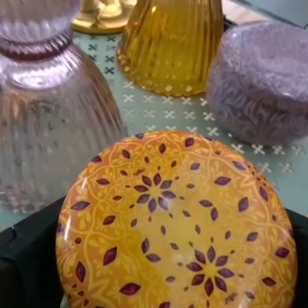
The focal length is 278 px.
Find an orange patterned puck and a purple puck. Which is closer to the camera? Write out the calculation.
Orange patterned puck: at (177, 227), depth: about 6.4 cm
Purple puck: at (281, 81), depth: about 11.7 cm
Compare the depths: 6.4 < 11.7
Closer to the camera: orange patterned puck
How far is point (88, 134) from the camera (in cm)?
10.0
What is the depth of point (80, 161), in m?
0.10
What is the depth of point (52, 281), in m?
0.08
